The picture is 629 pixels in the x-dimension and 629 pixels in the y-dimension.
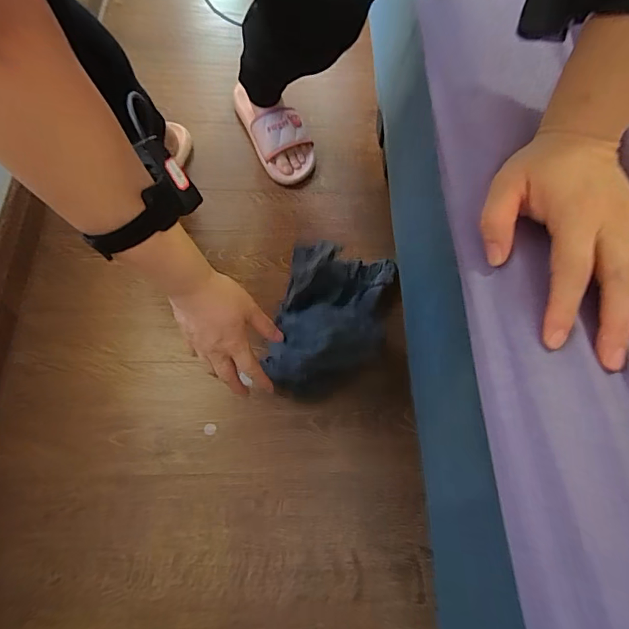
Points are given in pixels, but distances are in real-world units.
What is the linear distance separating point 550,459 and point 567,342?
0.224ft

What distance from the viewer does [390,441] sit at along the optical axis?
0.630 metres

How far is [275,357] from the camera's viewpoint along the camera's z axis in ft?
1.965

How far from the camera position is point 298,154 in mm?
799

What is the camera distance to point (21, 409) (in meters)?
0.634

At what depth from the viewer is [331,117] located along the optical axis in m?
0.913

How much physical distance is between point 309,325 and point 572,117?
395 millimetres

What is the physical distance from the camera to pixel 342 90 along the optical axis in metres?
0.909

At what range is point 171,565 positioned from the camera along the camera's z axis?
22.63 inches

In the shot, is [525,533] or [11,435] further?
[11,435]

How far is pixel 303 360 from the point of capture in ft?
1.907

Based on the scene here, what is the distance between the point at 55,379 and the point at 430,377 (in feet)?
1.858

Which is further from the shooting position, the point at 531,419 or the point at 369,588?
the point at 369,588

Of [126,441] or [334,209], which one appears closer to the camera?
[126,441]

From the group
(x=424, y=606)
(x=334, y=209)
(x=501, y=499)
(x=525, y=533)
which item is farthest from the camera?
(x=334, y=209)

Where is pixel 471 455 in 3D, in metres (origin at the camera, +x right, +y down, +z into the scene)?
(0.141, 0.126, 0.367)

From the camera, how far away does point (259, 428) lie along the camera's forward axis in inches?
24.92

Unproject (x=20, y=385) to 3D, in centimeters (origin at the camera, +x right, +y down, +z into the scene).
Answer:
(-44.5, 10.7, 64.4)

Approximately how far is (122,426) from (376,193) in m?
0.611

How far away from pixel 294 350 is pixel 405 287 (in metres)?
0.179

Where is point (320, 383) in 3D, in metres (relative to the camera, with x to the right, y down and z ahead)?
(0.010, 0.105, 0.639)

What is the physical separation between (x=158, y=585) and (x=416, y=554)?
35.7 centimetres

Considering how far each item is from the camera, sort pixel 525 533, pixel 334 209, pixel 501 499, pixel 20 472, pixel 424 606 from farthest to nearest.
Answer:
pixel 334 209, pixel 20 472, pixel 424 606, pixel 501 499, pixel 525 533
